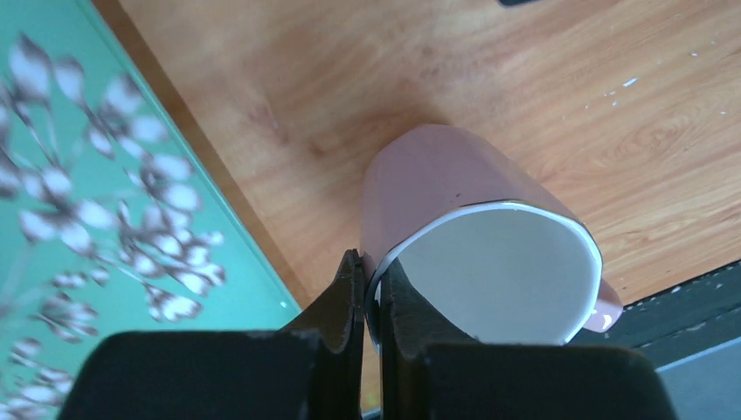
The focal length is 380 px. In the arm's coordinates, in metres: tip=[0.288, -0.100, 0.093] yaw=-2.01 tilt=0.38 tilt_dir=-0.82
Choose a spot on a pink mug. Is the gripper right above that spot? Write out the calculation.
Pink mug: at (492, 247)
Spot straight below the gripper: (353, 169)
Gap right in the image: about 0.058 m
Gap up in the image: about -0.011 m
Image right, in the arm's axes = (cos(yaw), sin(yaw)) = (cos(-2.01), sin(-2.01)) = (-0.425, -0.905)
Image up, in the arm's axes = (-sin(yaw), cos(yaw)) = (0.905, -0.425)
Move = gap right * image right + gap up * image up = 0.058 * (-0.425, -0.905) + (-0.011) * (0.905, -0.425) = (-0.035, -0.048) m
Goal = tip + move = (0.288, -0.100) + (-0.035, -0.048) = (0.253, -0.148) m
Distance to move = sqrt((-0.035)^2 + (-0.048)^2) = 0.059 m
Lined up (within 0.02 m)? 0.059 >= 0.02, so no
